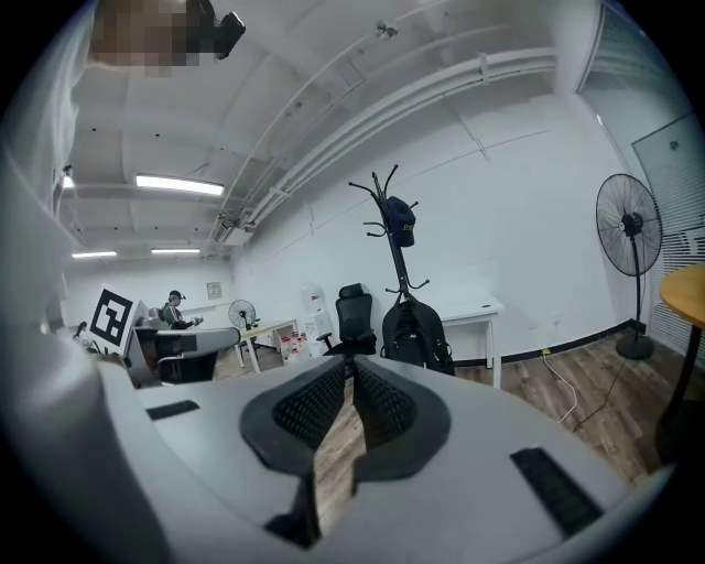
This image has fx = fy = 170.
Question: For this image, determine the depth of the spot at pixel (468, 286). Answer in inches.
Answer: approx. 56 in

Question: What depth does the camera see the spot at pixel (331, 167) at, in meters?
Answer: approx. 2.31 m

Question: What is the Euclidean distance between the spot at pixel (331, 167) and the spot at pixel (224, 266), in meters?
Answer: approx. 5.07 m

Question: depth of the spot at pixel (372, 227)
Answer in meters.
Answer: approx. 1.98 m

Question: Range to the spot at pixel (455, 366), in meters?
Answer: approx. 1.49 m

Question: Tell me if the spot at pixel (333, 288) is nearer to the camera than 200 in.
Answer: yes

